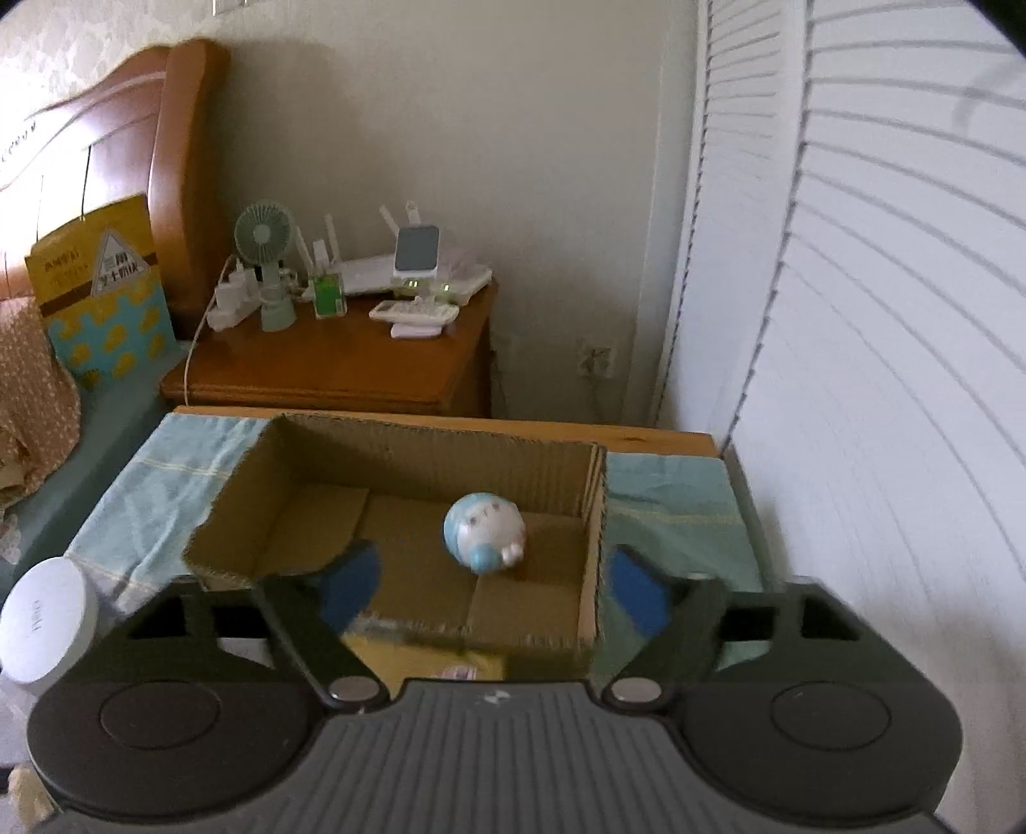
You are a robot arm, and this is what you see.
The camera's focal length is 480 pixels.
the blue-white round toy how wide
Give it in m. 0.047
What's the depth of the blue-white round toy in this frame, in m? 0.262
